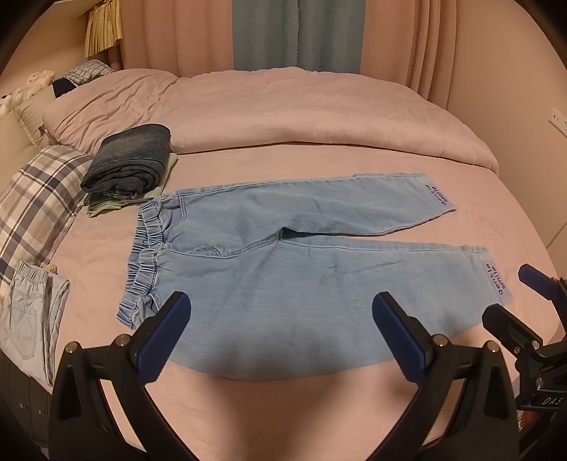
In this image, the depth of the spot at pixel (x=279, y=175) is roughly 466 millimetres.
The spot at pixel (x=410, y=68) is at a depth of 872 millimetres.
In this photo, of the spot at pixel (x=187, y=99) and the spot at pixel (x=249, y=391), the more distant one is the spot at pixel (x=187, y=99).
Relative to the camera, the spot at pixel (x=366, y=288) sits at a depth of 283 millimetres.
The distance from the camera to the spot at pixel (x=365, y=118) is 527 millimetres.
